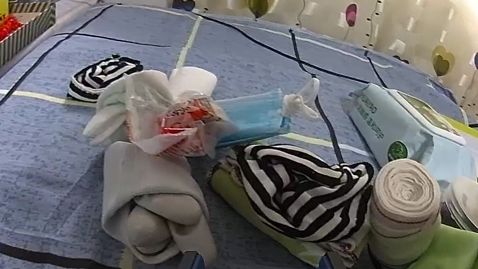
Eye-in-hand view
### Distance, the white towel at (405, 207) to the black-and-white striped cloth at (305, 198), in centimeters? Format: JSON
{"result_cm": 5.9}

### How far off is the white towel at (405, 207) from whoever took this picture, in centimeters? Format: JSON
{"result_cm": 16.6}

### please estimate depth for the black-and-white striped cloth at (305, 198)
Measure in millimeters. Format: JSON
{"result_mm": 170}

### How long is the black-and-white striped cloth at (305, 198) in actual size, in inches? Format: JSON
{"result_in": 3.0}

